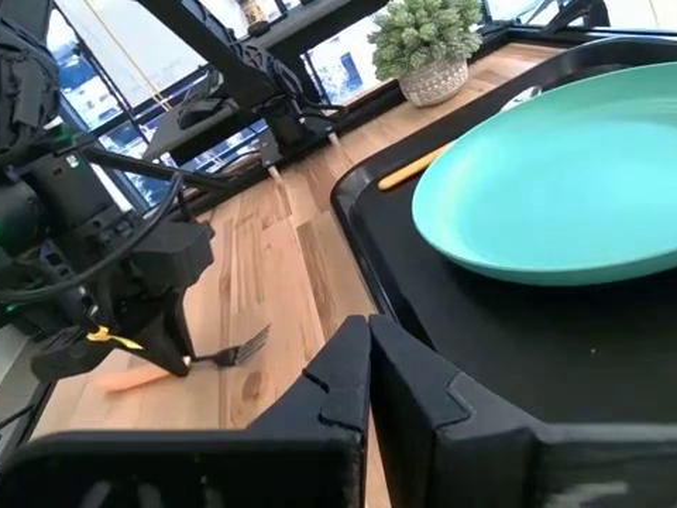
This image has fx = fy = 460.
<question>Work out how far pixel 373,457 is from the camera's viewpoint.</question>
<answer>260 mm</answer>
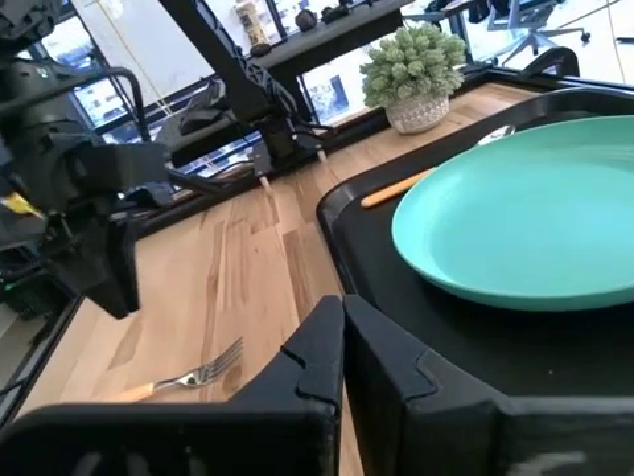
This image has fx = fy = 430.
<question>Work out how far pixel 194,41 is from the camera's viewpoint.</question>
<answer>587 mm</answer>
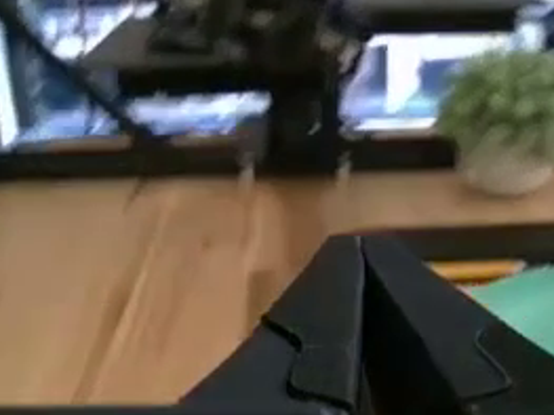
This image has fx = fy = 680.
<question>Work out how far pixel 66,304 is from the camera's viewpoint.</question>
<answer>531 mm</answer>
